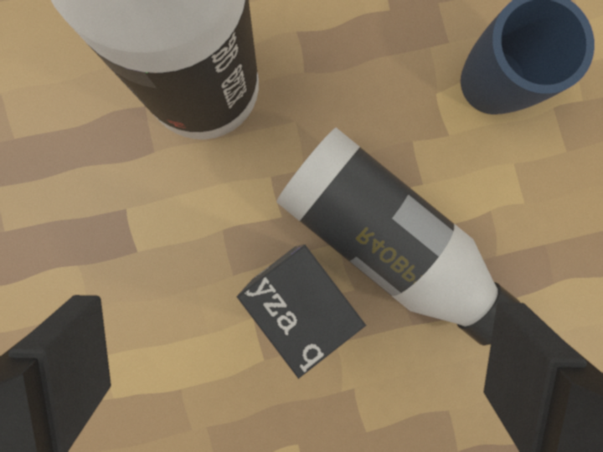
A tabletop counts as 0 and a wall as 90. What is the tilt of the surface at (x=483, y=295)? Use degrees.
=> About 25 deg
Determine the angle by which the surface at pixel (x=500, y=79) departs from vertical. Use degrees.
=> About 1 deg
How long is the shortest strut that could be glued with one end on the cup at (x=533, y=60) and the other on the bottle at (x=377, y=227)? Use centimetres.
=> About 6.3 cm
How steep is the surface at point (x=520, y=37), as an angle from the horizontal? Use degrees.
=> About 83 deg
